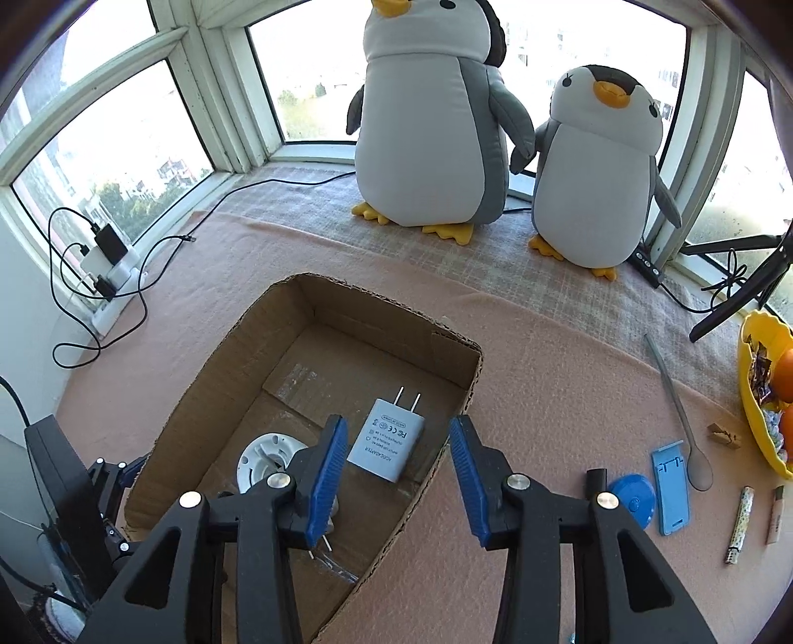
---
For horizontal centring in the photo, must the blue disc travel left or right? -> left
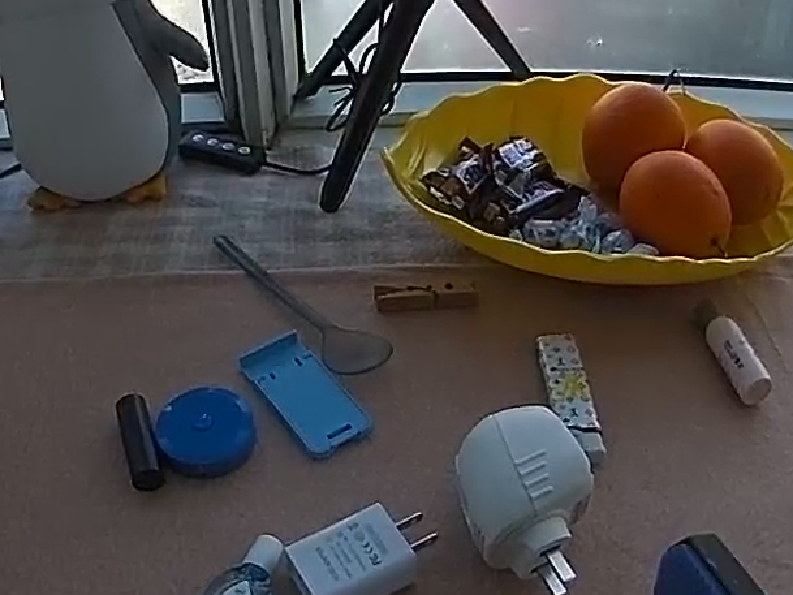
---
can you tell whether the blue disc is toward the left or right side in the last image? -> left
